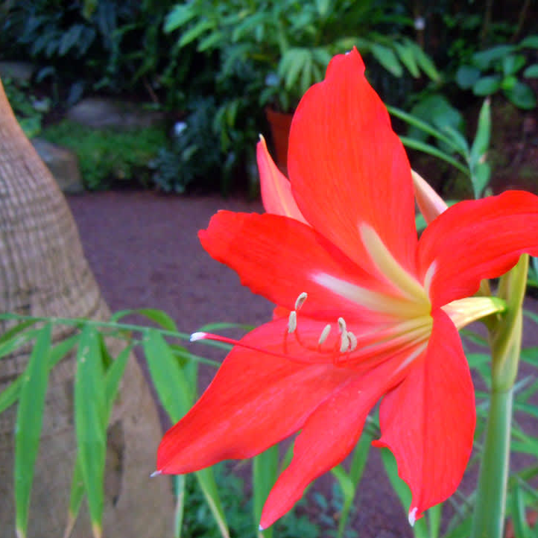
the red petal at (351, 165)-to-long grass blade at (30, 427) depth gap ... 6.8 centimetres.
lens-to-amaryllis flower at (359, 301) distance ... 30.4 centimetres.
sensor-to-pixel (348, 255) distance ... 29.5 centimetres.
pixel (308, 454) z distance from camera ... 28.2 centimetres.
pixel (334, 408) z distance from camera ... 28.6 centimetres.
depth reading for pixel (343, 390) ... 29.0 centimetres.
